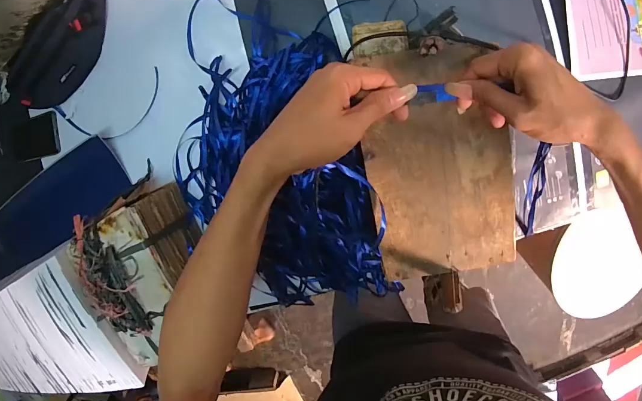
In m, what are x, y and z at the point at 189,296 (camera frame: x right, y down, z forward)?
(-0.110, 0.076, 0.280)

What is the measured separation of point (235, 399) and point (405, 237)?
1.691 m

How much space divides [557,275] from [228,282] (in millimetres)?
823

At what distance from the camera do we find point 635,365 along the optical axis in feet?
4.715

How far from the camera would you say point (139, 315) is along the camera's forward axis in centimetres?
43.9

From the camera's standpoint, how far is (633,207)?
0.727ft

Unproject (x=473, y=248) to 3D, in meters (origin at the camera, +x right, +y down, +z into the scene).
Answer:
(0.171, 0.054, 0.385)

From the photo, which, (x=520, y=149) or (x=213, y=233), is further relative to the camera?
(x=520, y=149)

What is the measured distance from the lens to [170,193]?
50.4 cm

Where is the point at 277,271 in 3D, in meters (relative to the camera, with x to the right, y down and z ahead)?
(-0.064, 0.101, 0.522)

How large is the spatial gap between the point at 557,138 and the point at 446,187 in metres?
0.152

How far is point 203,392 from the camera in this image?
28.3 cm

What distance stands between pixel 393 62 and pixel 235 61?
22.8cm

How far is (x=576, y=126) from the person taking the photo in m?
0.214

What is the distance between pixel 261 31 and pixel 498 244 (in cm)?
39.3

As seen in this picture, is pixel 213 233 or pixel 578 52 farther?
pixel 578 52

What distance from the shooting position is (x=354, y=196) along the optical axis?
46.4 cm

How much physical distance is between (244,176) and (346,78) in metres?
0.106

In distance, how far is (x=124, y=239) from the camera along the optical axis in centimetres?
41.5

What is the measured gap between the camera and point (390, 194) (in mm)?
381
